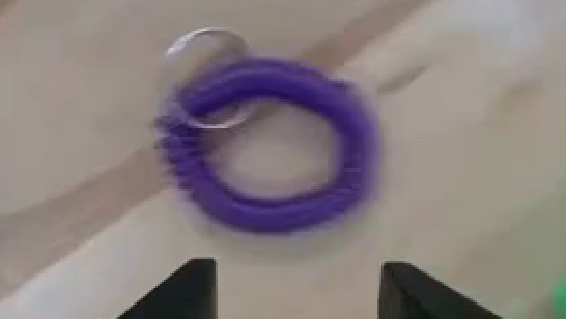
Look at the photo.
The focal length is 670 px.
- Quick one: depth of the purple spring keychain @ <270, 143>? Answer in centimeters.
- From the viewpoint of this photo, the purple spring keychain @ <270, 143> is 16.8 centimeters away.
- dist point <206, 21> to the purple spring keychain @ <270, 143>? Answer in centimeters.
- The distance separating point <206, 21> and the purple spring keychain @ <270, 143> is roughly 3.4 centimeters.
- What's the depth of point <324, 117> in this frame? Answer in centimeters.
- Looking through the camera, point <324, 117> is about 16.5 centimeters away.
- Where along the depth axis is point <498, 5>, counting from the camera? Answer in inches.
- From the lens, point <498, 5> is about 6.5 inches away.
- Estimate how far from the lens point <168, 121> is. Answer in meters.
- The distance between the lens and point <168, 121> is 0.160 meters.
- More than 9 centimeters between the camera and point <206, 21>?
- Yes.
